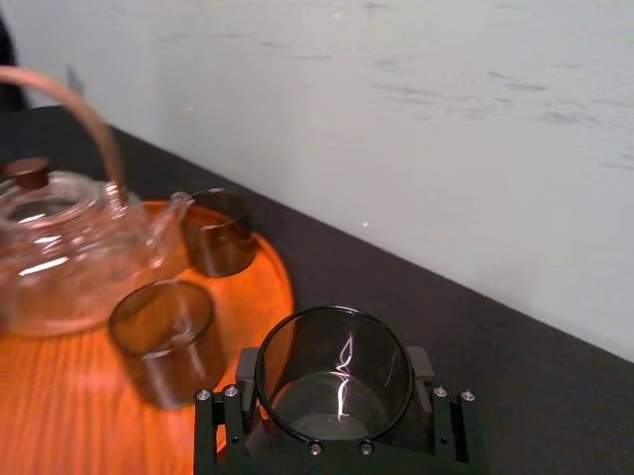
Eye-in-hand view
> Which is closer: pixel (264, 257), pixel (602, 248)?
pixel (602, 248)
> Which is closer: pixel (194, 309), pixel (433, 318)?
pixel (194, 309)
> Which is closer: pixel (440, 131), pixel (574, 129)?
pixel (574, 129)
